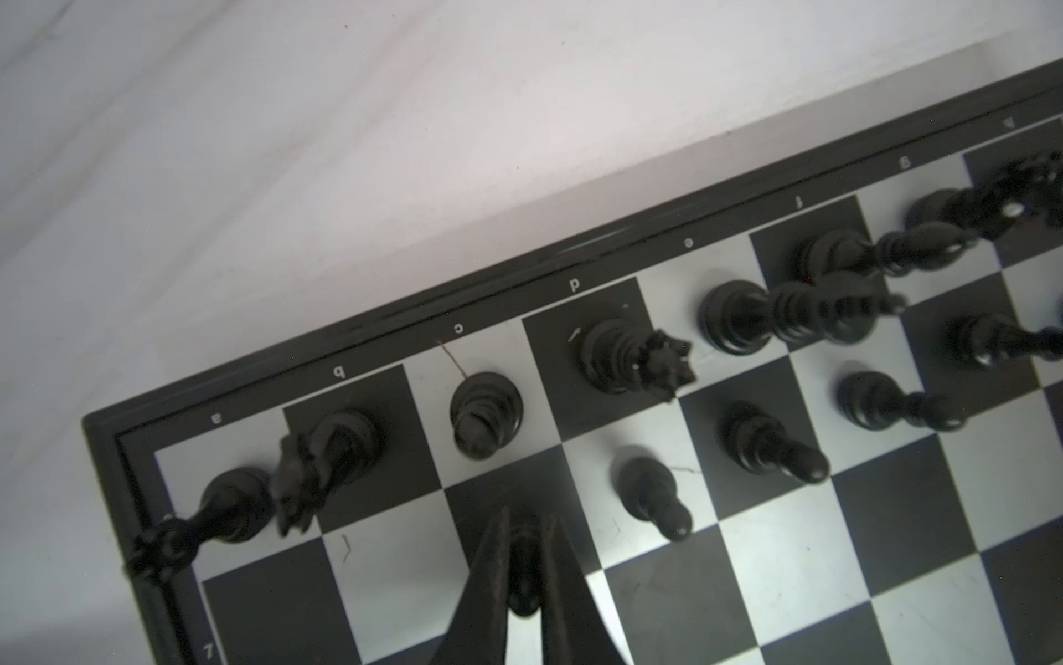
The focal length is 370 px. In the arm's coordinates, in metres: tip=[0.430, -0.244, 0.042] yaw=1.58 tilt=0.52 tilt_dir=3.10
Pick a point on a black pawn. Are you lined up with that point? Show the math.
Black pawn: at (524, 570)
Spot straight below the gripper: (523, 539)
Error right in the picture ≈ 0.000 m
Error up in the picture ≈ -0.003 m
Picture right, in the arm's axes = (cos(yaw), sin(yaw)) = (cos(1.58), sin(1.58)) = (-0.009, 1.000)
Picture up, in the arm's axes = (-sin(yaw), cos(yaw)) = (-1.000, -0.009)
Move = error right × picture right + error up × picture up = 0.000 × (-0.009, 1.000) + (-0.003) × (-1.000, -0.009) = (0.003, 0.000) m
Target = tip + move = (0.430, -0.244) + (0.003, 0.000) = (0.433, -0.244) m
Length of the move = √(0.003² + 0.000²) = 0.003 m
Lined up (within 0.02 m)? 0.003 < 0.02, so yes
